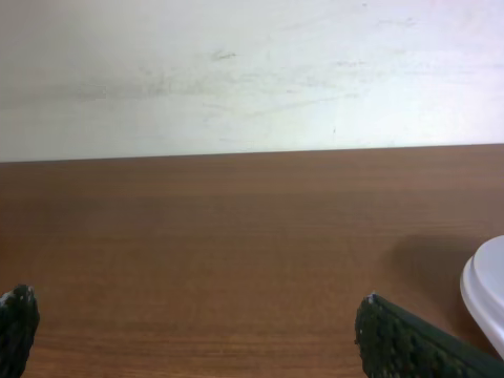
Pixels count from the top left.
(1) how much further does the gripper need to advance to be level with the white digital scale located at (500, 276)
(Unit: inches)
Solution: About 5.4 inches.
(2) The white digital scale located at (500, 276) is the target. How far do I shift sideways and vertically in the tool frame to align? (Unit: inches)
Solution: Move the gripper 9.2 inches to the right and 4.1 inches down.
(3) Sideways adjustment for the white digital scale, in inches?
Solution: That's 9.2 inches to the right.
